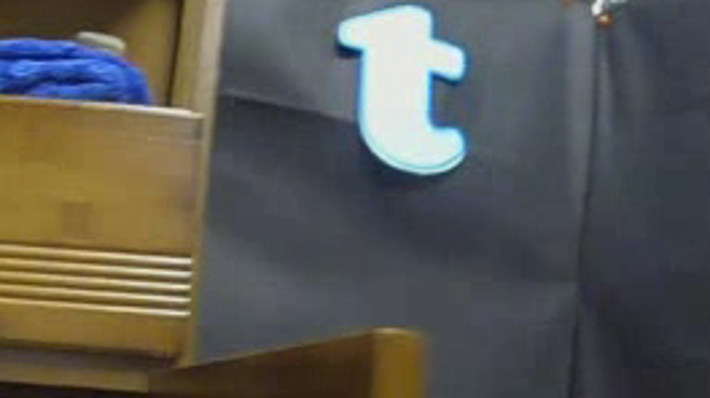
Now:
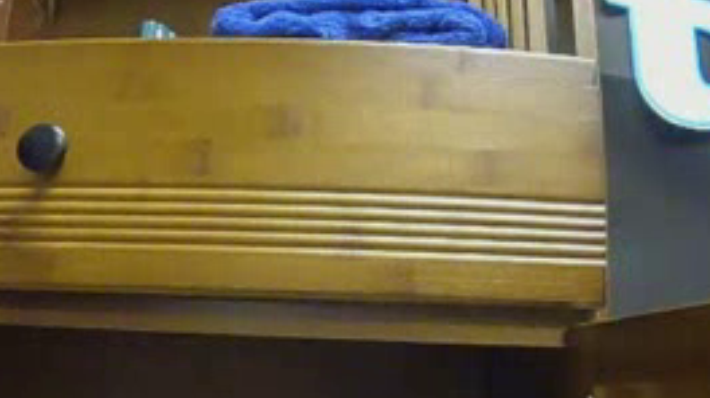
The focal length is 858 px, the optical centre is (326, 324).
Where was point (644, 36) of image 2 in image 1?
[375, 78]
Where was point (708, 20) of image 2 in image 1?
[446, 64]
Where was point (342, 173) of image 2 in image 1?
out of view
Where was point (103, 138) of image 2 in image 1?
out of view
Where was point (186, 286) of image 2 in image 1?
out of view
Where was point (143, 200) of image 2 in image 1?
out of view
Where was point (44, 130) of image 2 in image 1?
out of view
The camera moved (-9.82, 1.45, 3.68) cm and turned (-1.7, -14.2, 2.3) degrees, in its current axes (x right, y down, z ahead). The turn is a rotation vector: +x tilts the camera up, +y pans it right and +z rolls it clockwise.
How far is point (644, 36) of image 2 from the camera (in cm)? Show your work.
Match in image 1: (375, 78)
Lens distortion: too large to triangulate
Depth ≈ 102.5 cm
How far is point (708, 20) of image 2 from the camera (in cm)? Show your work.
Match in image 1: (446, 64)
Lens distortion: too large to triangulate
Depth ≈ 105.3 cm
